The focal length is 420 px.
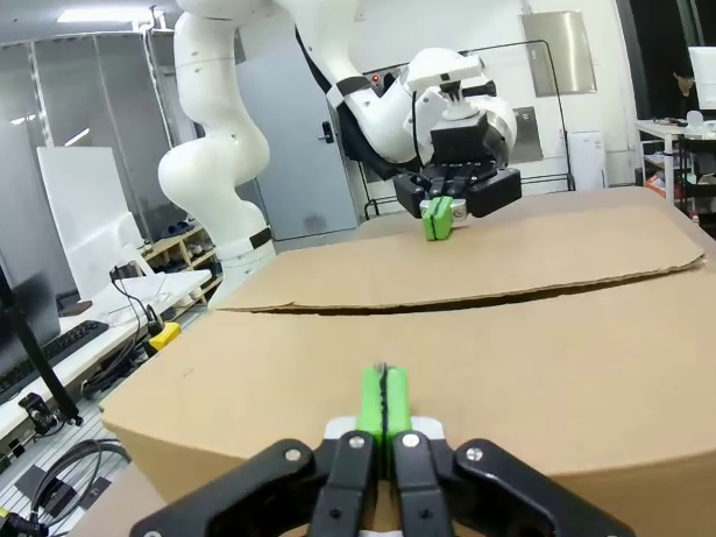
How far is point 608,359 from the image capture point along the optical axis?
0.136m

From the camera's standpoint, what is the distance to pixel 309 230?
4158 millimetres

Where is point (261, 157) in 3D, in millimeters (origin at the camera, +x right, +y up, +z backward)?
(-187, 214, -773)

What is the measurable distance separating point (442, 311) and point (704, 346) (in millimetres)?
125

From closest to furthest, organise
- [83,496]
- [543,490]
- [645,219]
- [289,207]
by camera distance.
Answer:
[543,490] < [645,219] < [83,496] < [289,207]

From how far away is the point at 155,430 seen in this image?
166mm

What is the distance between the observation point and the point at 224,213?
27.61 inches

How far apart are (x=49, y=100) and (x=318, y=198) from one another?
8.525 feet

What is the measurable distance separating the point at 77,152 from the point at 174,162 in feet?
1.753

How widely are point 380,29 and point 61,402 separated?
3.875 meters

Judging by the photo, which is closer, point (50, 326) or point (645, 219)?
point (645, 219)

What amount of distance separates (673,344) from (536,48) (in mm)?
3845

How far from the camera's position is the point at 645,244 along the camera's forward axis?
0.676ft

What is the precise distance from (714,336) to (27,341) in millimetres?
701

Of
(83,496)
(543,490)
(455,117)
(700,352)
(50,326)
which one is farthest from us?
(50,326)

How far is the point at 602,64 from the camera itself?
116.67 inches

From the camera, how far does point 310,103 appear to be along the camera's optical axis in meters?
3.628

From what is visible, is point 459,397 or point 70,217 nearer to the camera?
point 459,397

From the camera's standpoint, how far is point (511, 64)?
126.79 inches

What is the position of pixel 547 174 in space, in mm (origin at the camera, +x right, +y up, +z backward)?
(1750, 877, -3506)

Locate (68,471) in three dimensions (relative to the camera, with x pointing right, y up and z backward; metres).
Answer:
(-0.472, -0.326, -0.499)

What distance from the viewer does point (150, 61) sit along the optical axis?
298.5 cm

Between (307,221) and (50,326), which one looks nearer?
(50,326)
